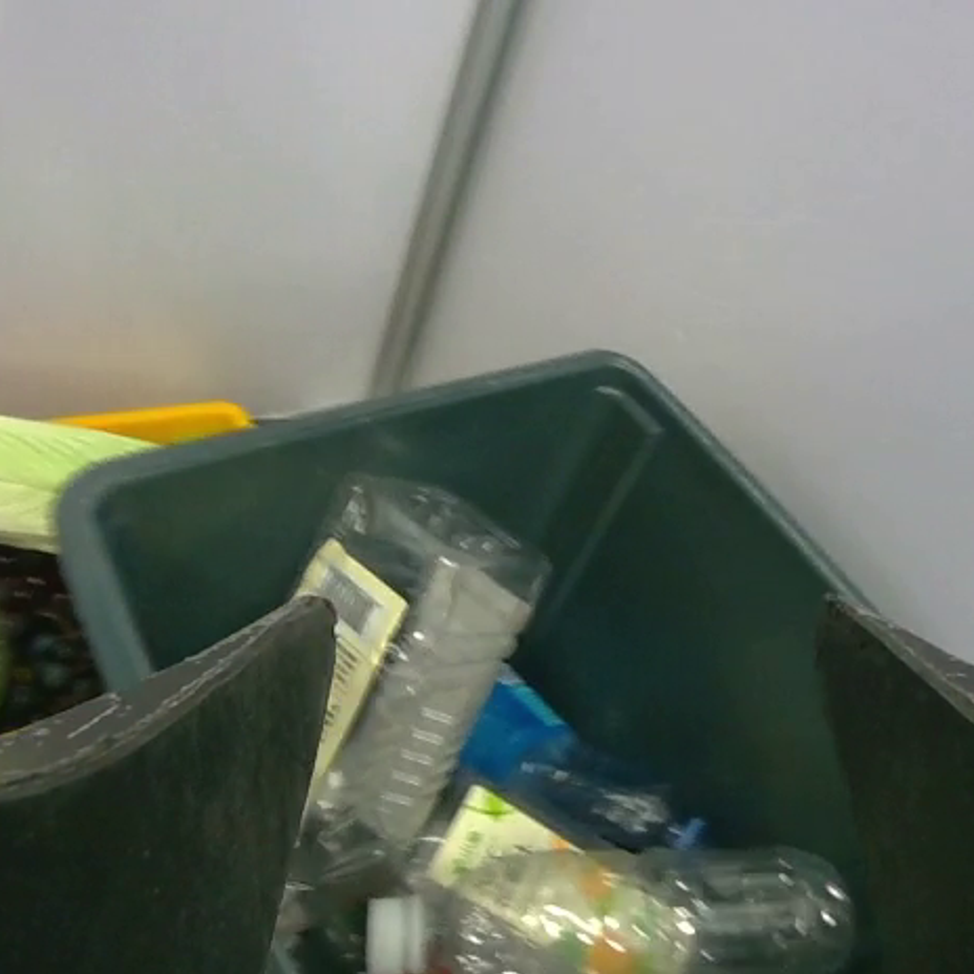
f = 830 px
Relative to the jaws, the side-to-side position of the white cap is 3 in to the left.
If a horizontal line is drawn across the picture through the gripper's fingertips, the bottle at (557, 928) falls below it.
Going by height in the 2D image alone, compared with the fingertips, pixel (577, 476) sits higher.
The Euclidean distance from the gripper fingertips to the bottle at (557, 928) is 11 in.
